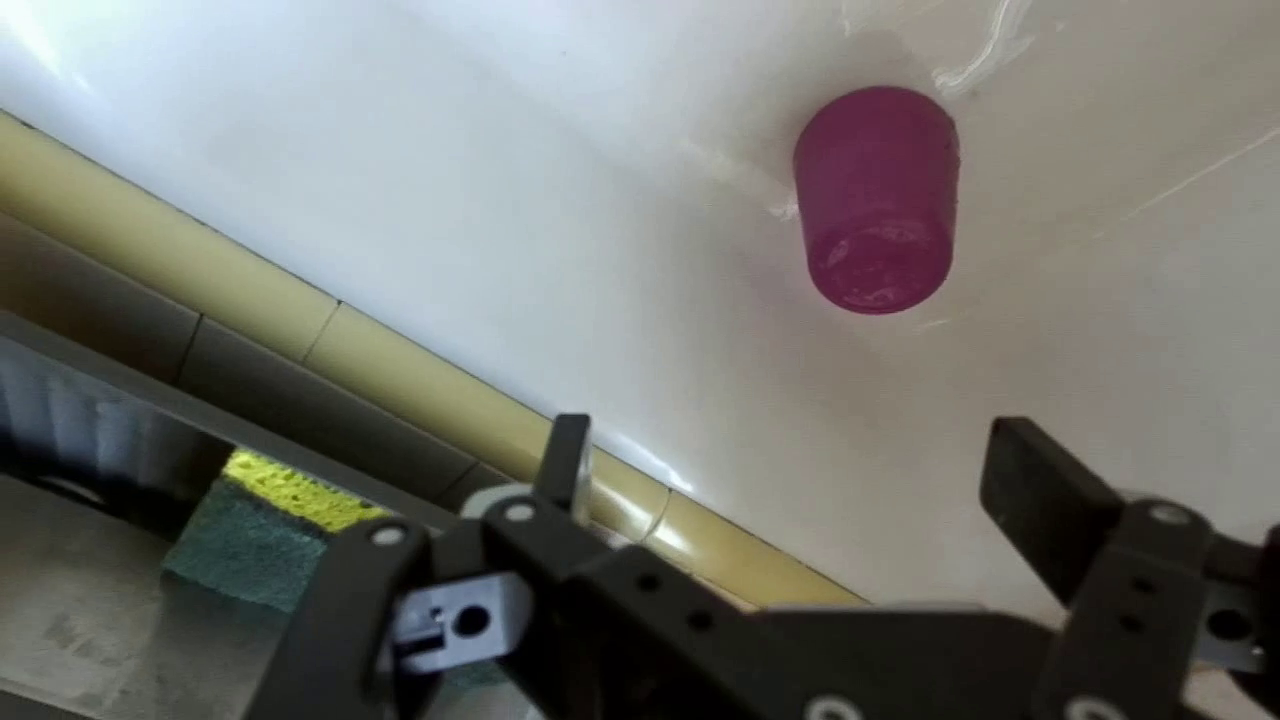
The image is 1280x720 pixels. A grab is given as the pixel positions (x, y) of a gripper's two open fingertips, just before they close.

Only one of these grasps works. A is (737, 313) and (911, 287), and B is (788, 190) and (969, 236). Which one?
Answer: B

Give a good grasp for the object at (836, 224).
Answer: [[780, 226], [981, 194]]

